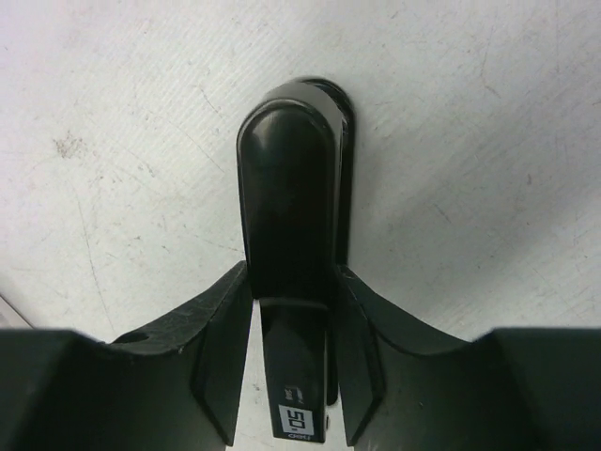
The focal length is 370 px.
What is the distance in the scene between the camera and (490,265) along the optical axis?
158 mm

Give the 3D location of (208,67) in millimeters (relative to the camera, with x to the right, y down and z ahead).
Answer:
(-43, -75, 177)

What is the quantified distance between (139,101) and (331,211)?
13.4cm

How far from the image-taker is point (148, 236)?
7.95 inches

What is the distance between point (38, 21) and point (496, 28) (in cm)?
22.8

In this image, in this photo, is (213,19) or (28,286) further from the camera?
(28,286)

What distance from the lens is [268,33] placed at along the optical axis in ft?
0.547

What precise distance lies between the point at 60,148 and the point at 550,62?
0.796ft

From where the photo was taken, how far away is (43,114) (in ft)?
0.680

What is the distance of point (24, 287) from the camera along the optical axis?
234 millimetres

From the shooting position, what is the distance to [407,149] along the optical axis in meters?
0.159

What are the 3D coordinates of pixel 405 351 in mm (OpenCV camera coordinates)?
(17, 20, 59)

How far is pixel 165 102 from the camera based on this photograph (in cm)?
18.6

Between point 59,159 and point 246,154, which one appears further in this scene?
point 59,159

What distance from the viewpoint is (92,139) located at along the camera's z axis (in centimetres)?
20.1

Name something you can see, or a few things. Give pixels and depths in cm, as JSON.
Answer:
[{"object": "black stapler", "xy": [286, 216], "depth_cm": 11.4}]

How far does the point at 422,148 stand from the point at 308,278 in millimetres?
78

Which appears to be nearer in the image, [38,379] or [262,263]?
[38,379]
